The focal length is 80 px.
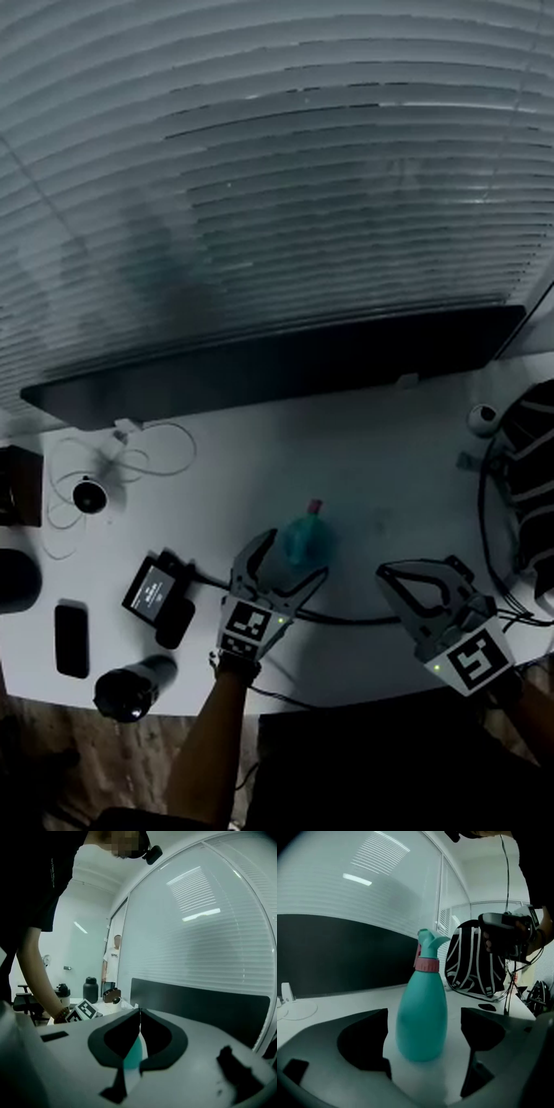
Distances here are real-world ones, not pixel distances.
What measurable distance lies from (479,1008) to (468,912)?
2103 millimetres

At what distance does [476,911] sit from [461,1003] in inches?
95.70

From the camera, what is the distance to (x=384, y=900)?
1.026 feet

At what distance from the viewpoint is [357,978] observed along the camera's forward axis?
26.2 centimetres

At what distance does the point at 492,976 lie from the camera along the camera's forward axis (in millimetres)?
283

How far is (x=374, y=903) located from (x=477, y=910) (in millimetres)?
2411

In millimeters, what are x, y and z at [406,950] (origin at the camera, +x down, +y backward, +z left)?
(-93, -390, 44)

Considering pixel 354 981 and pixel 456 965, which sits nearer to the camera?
pixel 354 981

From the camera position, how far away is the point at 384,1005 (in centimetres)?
22.4

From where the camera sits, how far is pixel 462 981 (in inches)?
15.54

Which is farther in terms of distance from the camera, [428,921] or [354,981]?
[428,921]

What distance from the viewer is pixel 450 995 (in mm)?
340

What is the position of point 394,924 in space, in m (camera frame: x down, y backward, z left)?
(-0.224, -0.378, 0.108)

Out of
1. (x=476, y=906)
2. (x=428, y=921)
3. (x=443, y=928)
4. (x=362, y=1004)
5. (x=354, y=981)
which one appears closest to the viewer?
(x=362, y=1004)

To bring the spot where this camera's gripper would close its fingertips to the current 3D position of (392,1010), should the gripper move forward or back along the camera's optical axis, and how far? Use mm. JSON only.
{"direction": "forward", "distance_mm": 100}

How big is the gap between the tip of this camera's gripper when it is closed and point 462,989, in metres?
0.381

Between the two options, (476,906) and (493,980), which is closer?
(493,980)

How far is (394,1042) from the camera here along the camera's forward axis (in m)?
0.112

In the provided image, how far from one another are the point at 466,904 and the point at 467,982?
6.281 feet

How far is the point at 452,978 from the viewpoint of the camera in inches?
17.09

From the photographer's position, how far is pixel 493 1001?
25.7 cm

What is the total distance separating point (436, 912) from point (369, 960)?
0.642 metres

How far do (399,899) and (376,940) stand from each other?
279 mm

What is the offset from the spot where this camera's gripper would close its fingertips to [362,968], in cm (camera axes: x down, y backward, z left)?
(-5.7, -16.1, 21.2)

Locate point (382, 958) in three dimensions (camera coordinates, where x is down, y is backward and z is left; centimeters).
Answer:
(-4.1, -31.5, 13.2)

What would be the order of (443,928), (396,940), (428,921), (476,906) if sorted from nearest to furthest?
(396,940)
(428,921)
(443,928)
(476,906)

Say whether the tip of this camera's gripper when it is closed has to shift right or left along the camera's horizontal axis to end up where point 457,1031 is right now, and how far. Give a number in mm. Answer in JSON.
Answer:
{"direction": "right", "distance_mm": 63}
